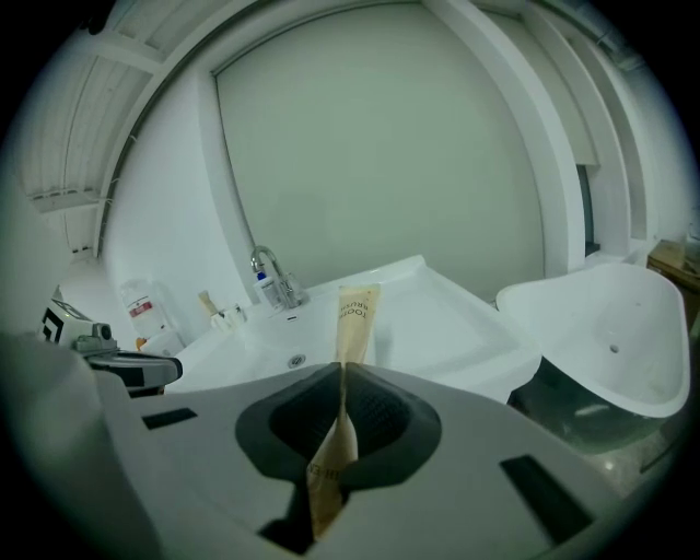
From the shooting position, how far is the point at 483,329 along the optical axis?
204 mm

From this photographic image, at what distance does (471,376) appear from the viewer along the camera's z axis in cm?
14.0

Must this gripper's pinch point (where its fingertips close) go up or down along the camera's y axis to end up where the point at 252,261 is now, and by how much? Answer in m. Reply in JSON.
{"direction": "up", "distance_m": 0.106}

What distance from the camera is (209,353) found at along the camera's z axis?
1.540 ft

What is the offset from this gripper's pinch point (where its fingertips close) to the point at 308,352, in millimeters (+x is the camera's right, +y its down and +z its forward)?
(-135, 203, 436)

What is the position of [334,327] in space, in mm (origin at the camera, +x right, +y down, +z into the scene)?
(-54, 166, 559)

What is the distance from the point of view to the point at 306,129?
23.52 inches

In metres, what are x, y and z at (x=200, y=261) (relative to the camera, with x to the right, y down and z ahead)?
(-0.774, -0.093, 0.685)

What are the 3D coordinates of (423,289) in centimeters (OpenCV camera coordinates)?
(20.2, 2.6, 42.7)

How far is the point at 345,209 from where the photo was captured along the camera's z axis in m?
0.689

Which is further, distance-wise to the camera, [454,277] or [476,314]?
[454,277]

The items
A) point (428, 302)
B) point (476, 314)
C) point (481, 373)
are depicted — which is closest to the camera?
point (481, 373)

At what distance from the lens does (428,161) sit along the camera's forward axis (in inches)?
22.95

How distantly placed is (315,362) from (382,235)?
56.3 centimetres

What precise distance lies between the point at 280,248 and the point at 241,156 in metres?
0.561

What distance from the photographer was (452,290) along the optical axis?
0.356 meters

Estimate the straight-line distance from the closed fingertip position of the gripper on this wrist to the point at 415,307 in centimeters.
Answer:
30.2

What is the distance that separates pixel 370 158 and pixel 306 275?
61.1cm

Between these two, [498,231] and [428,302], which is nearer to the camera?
[428,302]

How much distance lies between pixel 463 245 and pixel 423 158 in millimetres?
427

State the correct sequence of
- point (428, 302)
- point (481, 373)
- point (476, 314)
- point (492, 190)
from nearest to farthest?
point (481, 373), point (476, 314), point (428, 302), point (492, 190)

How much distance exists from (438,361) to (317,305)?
1.529ft

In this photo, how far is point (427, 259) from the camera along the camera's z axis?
0.703 metres

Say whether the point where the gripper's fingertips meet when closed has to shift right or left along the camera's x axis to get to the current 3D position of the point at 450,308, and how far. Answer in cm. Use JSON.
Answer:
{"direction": "right", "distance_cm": 20.8}

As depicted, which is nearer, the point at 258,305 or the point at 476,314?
the point at 476,314

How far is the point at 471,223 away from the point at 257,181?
3.430 feet

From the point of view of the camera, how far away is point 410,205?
2.126 ft
